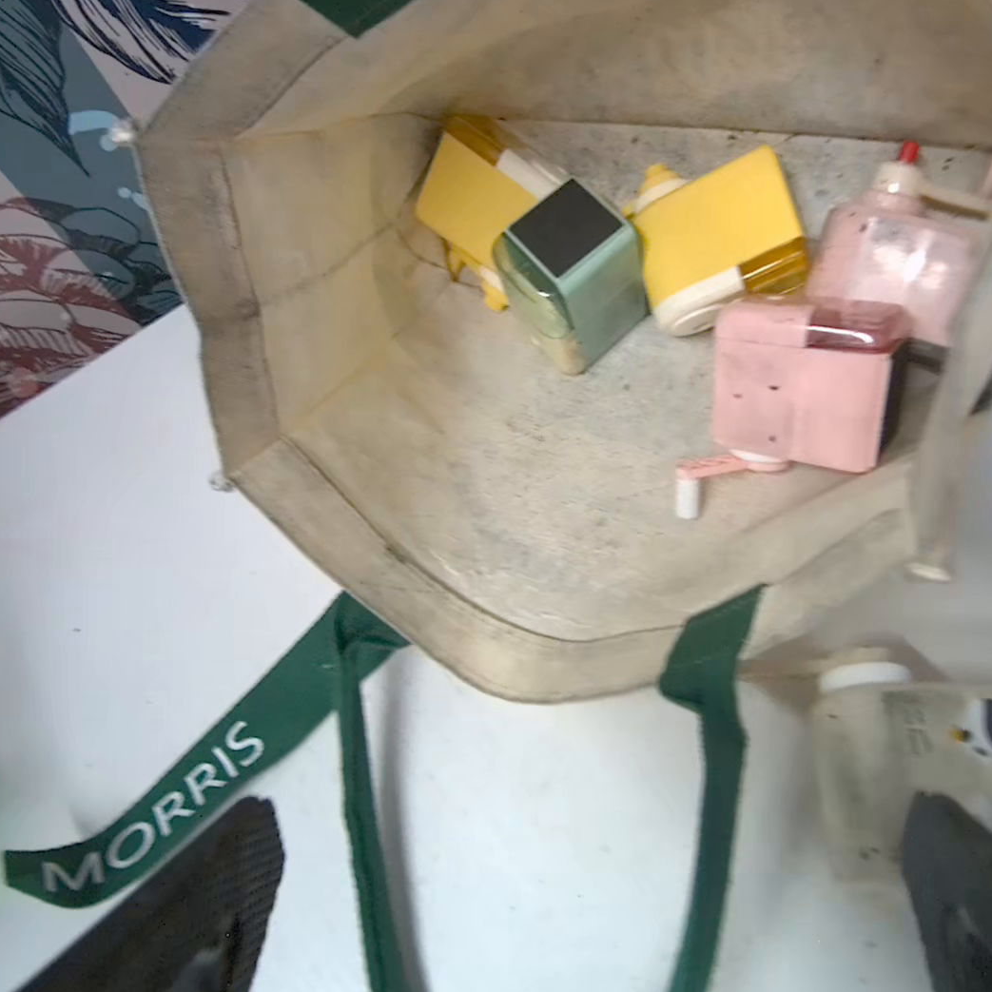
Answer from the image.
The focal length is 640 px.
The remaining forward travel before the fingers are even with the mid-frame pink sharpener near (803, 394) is 200 millimeters.
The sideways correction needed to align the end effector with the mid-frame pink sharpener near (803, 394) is 89 millimeters to the right.
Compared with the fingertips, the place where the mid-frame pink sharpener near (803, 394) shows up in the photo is higher.
